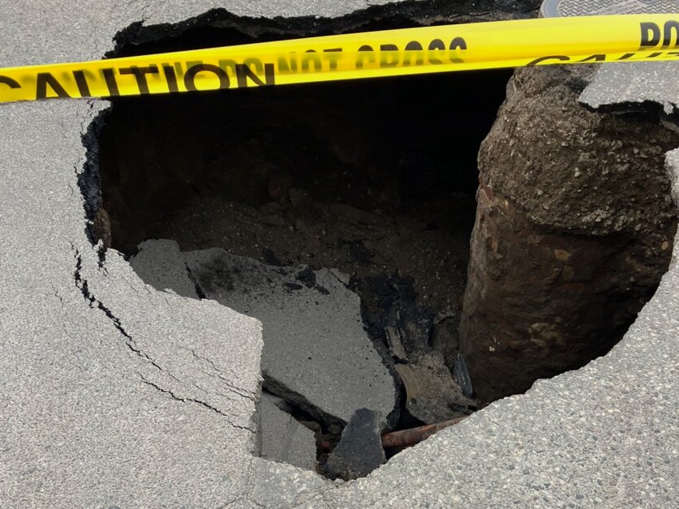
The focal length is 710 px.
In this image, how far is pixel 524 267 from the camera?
3.17m

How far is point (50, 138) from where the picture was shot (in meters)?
2.70

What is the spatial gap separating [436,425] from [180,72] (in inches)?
67.4

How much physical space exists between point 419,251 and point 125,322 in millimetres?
2786

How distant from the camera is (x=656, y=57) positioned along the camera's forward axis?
2.70 meters

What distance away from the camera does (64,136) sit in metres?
2.71

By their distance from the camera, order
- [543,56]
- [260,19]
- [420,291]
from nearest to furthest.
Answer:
1. [543,56]
2. [260,19]
3. [420,291]

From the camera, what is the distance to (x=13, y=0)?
11.2 ft

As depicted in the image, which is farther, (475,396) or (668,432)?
(475,396)

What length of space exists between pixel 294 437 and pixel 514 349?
3.92 ft

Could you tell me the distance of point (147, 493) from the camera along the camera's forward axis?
1.66 m

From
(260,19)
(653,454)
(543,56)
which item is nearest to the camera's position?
(653,454)

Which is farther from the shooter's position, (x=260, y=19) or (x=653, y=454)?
(x=260, y=19)

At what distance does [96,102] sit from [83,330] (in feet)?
3.92

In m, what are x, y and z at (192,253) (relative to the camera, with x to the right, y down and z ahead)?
(-0.82, -0.01, 3.94)

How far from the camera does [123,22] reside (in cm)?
320

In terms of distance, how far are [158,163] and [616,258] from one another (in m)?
2.51

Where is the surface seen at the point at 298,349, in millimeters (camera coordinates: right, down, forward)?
(-204, 480, 3562)

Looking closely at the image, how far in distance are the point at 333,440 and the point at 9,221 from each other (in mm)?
1578

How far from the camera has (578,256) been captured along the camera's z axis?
120 inches

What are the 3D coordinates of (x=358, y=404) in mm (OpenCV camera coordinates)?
(90, 698, 3281)

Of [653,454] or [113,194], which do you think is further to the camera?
[113,194]

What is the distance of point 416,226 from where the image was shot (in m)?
4.70
